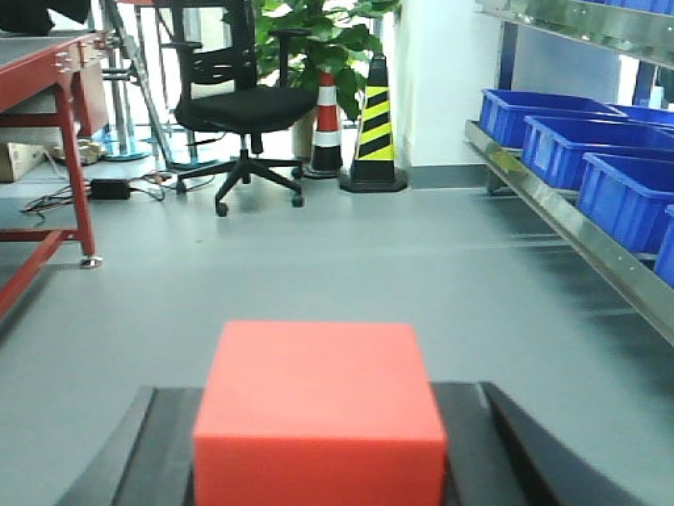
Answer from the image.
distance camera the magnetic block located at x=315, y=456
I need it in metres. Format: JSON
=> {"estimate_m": 0.08}
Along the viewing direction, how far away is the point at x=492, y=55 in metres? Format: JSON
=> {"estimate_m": 2.93}
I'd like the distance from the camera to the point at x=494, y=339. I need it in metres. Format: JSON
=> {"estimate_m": 1.95}
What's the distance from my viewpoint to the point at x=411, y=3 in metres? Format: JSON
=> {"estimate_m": 3.04}
